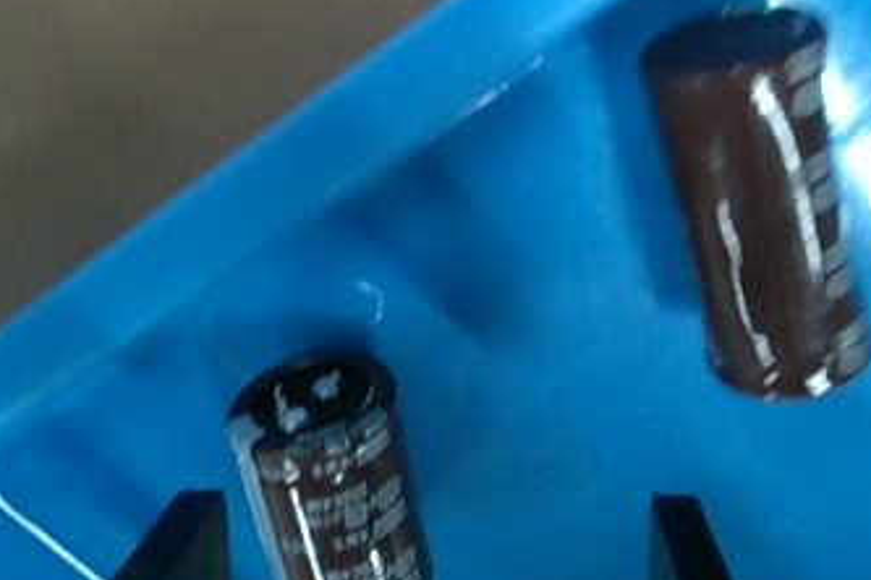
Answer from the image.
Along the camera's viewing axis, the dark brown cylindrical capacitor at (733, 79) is 14.6 cm out.
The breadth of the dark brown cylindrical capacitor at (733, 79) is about 2.4 cm.
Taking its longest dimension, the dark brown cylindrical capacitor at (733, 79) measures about 6.5 cm.
